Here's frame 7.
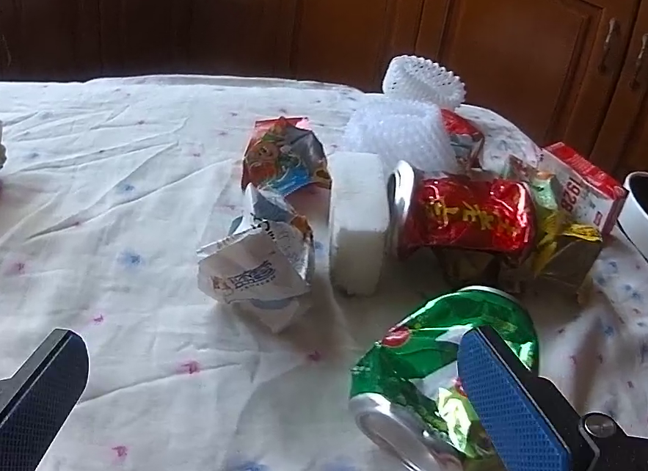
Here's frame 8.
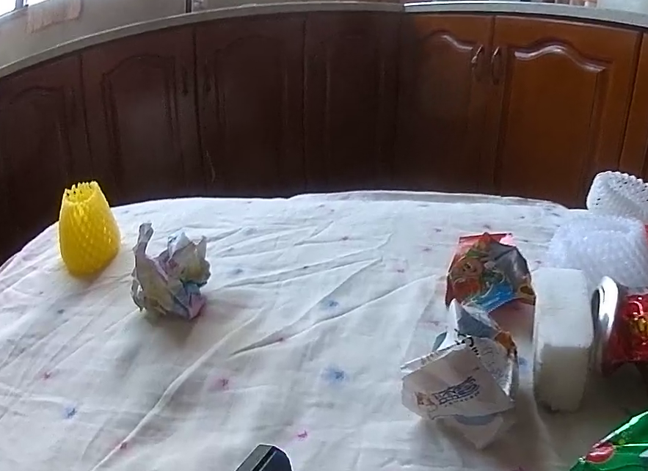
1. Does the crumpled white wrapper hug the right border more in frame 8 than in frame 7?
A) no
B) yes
B) yes
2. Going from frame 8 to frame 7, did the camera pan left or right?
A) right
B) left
A) right
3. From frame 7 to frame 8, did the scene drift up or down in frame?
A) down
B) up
A) down
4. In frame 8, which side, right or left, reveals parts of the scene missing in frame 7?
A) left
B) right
A) left
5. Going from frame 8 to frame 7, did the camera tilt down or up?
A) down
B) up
A) down
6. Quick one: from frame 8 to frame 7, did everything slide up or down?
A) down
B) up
B) up
